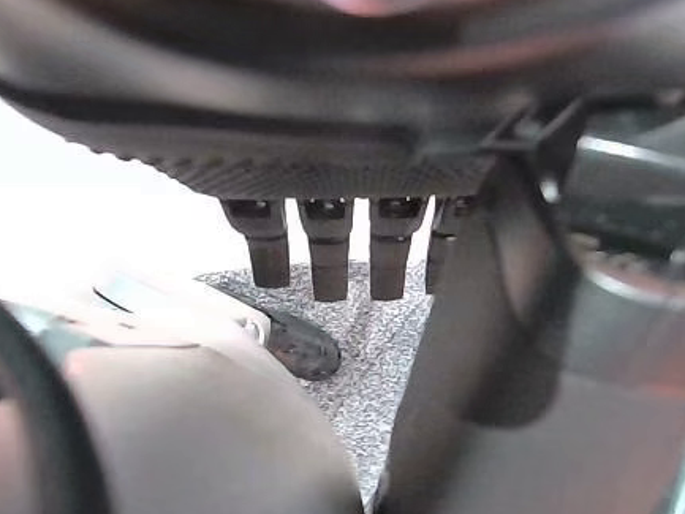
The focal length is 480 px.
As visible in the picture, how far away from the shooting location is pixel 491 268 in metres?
0.06

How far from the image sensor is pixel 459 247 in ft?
0.23

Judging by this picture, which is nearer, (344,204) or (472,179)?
(472,179)

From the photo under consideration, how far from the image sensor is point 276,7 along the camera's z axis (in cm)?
5.2

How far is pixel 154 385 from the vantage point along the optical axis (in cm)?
7.5

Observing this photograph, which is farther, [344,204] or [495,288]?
[344,204]

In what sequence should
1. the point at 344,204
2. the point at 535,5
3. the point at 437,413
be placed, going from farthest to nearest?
the point at 344,204, the point at 437,413, the point at 535,5

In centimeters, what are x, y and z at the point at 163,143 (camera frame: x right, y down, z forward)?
(-2.4, -1.5, 6.9)

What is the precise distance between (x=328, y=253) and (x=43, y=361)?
0.09m

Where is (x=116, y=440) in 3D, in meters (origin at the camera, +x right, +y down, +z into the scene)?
(-0.029, 0.024, 0.061)

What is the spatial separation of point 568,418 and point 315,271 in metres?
0.11

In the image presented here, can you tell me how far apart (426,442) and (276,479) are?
0.02 metres

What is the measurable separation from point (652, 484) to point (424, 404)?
33 millimetres

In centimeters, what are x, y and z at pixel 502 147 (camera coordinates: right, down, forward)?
(2.0, -1.3, 6.1)

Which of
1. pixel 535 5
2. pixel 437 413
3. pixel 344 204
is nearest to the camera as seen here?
pixel 535 5

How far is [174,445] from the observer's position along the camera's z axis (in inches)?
2.55

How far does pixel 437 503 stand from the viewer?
71mm

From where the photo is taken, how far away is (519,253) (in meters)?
0.06

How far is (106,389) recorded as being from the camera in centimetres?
7.2

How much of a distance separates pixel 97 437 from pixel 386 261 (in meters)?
0.10

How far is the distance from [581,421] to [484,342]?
0.050 feet

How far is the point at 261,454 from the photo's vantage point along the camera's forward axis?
72 mm

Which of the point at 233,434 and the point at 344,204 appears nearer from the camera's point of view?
the point at 233,434
